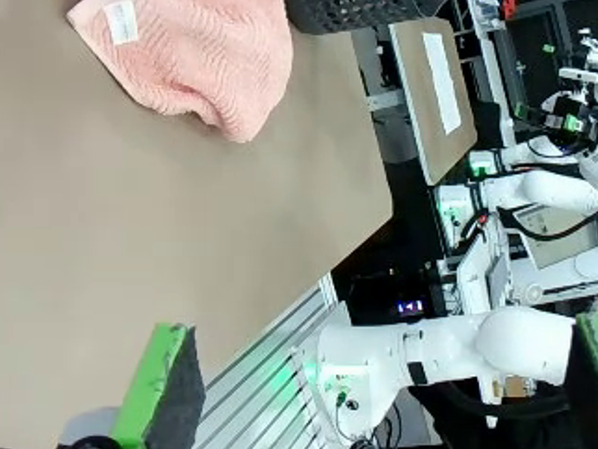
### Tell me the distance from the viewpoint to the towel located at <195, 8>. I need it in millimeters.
The estimated depth of the towel located at <195, 8> from the camera is 620 mm.

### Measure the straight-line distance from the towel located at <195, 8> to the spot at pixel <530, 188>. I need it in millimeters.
The Euclidean distance from the towel located at <195, 8> to the spot at pixel <530, 188> measures 1692 mm.

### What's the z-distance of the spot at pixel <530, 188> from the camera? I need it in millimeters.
The depth of the spot at pixel <530, 188> is 2083 mm.

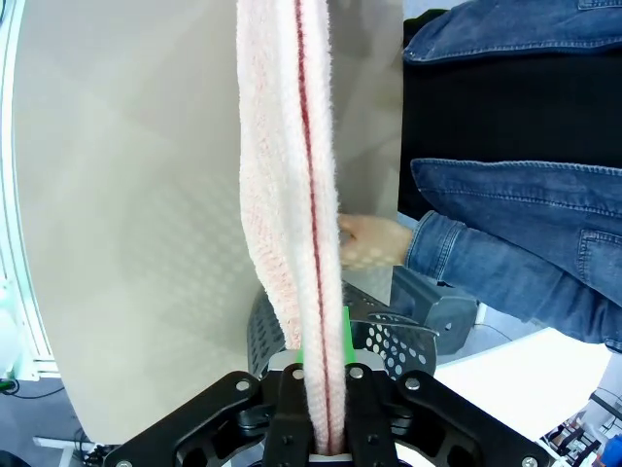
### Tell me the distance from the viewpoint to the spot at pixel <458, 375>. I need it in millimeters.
The estimated depth of the spot at pixel <458, 375> from the camera is 746 mm.

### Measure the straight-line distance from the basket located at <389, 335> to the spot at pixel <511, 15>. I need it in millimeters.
The Euclidean distance from the basket located at <389, 335> to the spot at pixel <511, 15> measures 385 mm.

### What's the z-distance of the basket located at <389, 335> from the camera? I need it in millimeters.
The depth of the basket located at <389, 335> is 376 mm.

